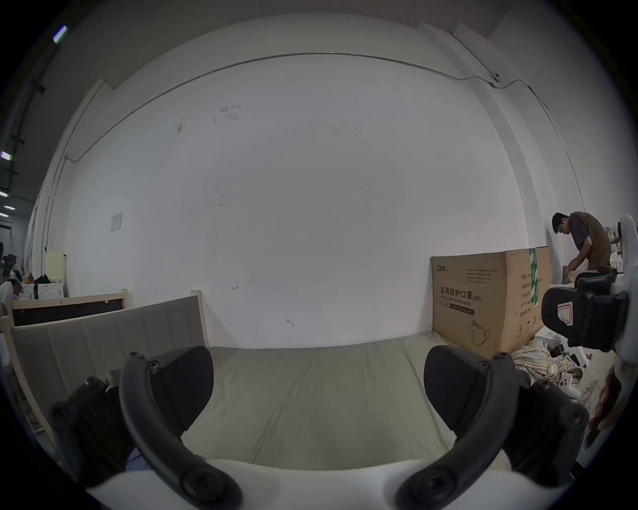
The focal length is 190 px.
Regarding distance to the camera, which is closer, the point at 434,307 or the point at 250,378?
the point at 250,378

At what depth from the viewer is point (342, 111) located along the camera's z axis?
1.141m

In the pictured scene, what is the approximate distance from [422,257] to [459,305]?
387 mm

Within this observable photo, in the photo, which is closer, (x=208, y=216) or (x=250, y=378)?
(x=250, y=378)

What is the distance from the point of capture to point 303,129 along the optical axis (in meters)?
1.136

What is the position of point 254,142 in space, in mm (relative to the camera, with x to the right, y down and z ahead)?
(-460, -806, 1136)

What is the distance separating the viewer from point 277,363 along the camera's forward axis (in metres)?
0.863

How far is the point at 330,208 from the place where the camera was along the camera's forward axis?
110.6 cm

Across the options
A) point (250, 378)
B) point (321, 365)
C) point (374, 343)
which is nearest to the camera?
point (250, 378)

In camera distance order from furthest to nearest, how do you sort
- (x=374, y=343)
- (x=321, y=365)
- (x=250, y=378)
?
(x=374, y=343), (x=321, y=365), (x=250, y=378)

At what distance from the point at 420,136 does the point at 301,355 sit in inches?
67.21

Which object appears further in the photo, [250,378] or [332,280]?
[332,280]

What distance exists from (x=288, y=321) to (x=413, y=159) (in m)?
1.368

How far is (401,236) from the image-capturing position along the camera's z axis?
1095 millimetres

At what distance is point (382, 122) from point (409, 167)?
42.1 cm

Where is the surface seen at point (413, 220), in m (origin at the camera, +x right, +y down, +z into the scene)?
(0.601, -0.229, 1.099)

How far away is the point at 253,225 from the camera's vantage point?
110.5 cm

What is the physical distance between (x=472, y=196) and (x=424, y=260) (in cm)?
69.4

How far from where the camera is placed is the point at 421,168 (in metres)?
1.111

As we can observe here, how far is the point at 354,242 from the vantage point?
3.592 feet

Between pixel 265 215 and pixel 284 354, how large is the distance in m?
0.827

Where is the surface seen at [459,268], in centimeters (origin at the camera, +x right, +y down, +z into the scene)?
(74.1, 6.6, 82.4)

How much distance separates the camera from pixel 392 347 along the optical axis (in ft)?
3.049
